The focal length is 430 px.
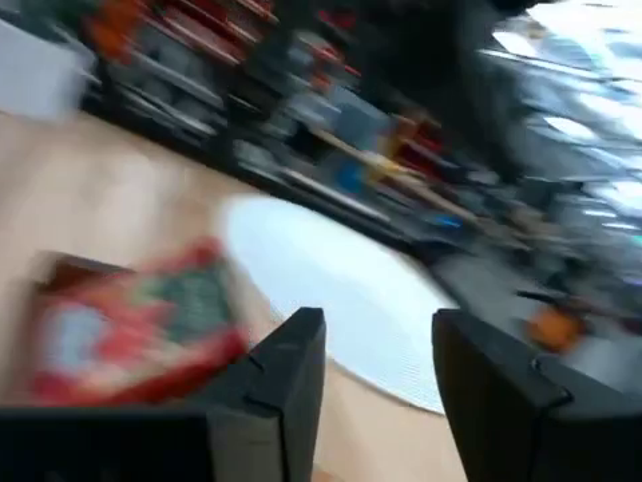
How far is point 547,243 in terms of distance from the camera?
14.948 ft

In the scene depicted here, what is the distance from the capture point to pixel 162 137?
55.2 centimetres

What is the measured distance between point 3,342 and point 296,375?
206mm

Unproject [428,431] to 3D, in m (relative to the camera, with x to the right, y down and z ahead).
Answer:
(0.084, 0.148, 0.332)

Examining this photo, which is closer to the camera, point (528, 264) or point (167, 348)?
point (167, 348)

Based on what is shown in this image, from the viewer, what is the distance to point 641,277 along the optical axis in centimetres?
420.8

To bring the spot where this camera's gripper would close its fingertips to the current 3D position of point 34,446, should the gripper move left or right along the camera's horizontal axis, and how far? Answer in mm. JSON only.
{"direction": "left", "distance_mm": 38}

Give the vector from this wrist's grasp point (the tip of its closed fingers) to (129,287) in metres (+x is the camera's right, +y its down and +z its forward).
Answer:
(-0.099, 0.001, 0.084)

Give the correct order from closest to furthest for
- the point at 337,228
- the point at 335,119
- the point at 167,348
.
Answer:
the point at 167,348 < the point at 337,228 < the point at 335,119

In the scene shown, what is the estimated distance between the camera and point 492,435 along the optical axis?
2.84 inches

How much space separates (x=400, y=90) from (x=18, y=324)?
228 mm

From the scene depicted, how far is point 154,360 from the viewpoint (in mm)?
165

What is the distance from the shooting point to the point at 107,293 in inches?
7.52

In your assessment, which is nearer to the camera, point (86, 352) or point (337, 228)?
point (86, 352)

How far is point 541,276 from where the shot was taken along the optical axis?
4590 millimetres

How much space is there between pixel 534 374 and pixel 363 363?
0.308 m

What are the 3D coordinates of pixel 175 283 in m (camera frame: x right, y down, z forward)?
(-0.063, 0.018, 0.192)

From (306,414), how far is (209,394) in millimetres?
22

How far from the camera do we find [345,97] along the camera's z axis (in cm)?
225.1

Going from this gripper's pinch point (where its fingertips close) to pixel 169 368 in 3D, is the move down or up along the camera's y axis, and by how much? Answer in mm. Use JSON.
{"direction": "down", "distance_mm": 29}

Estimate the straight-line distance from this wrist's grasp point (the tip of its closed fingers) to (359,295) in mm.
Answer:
379

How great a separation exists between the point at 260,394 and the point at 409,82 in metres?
0.197

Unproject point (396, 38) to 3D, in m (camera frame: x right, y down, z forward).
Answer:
(0.038, -0.102, 0.218)

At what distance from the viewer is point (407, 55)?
218mm

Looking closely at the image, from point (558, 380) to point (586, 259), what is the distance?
16.967 feet

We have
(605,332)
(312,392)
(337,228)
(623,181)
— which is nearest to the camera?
(312,392)

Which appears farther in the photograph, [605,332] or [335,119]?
[605,332]
